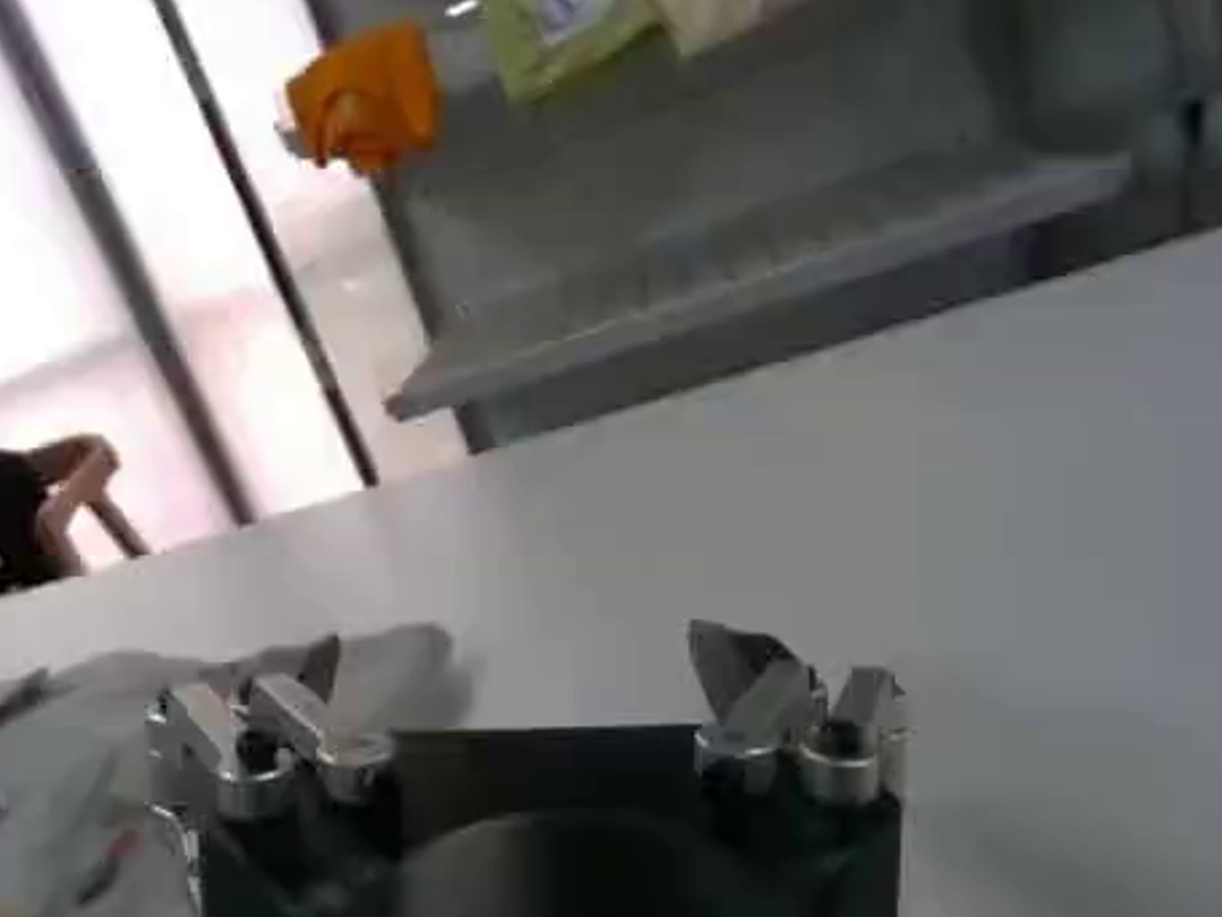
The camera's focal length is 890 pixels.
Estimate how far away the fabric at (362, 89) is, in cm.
102.3
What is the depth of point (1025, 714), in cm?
24.1
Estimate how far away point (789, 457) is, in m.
0.446
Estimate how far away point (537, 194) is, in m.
1.442
